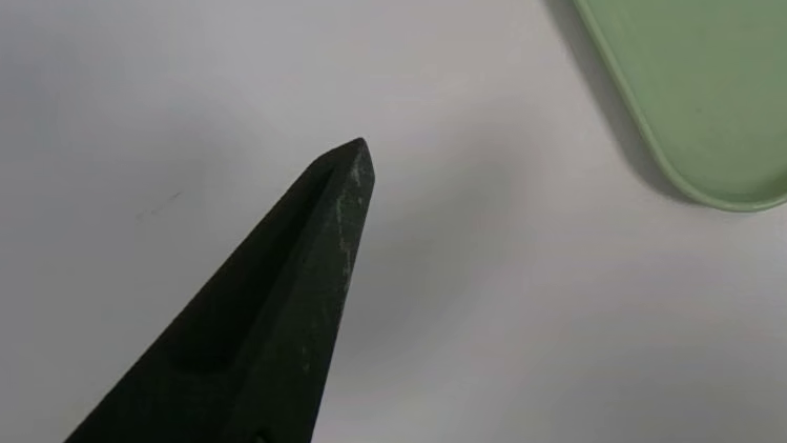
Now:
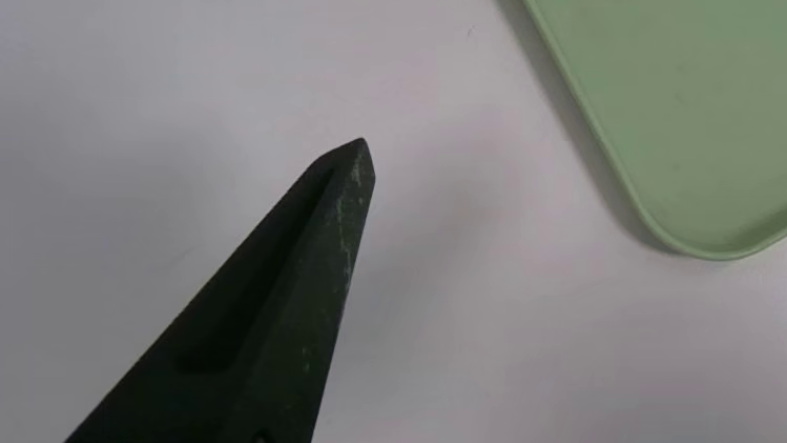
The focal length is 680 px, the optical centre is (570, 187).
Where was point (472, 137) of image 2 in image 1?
[480, 81]
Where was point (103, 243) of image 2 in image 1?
[96, 194]
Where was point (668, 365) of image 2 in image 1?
[685, 319]
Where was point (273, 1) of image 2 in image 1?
out of view
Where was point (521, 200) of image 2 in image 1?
[533, 148]
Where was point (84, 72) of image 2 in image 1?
[65, 11]
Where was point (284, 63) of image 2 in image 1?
[278, 1]
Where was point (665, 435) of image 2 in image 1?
[681, 389]
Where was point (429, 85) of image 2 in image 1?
[434, 25]
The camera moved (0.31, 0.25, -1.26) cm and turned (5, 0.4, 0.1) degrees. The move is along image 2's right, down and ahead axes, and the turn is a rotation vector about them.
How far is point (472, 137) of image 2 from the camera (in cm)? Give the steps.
Same point in image 1: (480, 81)
Lens distortion: small
Corrected for the turn = (480, 81) rotated by (-5, -0.4, -0.1) degrees = (476, 141)
Disparity in x = 476 - 472 = 4 px, too small to triangulate
Estimated depth ≈ 24.7 cm
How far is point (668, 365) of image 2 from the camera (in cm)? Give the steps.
Same point in image 1: (685, 319)
Lens distortion: small
Corrected for the turn = (685, 319) rotated by (-5, -0.4, -0.1) degrees = (683, 381)
Disparity in y = 381 - 365 = 16 px
Pixels from centre = 381 - 187 = 194 px
Depth = (focal length × move down - pixels from centre × move ahead) / disparity = (680 × 0.25 - 194 × (-1.26)) / 16 = (170 - (-244.44)) / 16 = 414.44 / 16 = 25.9 cm
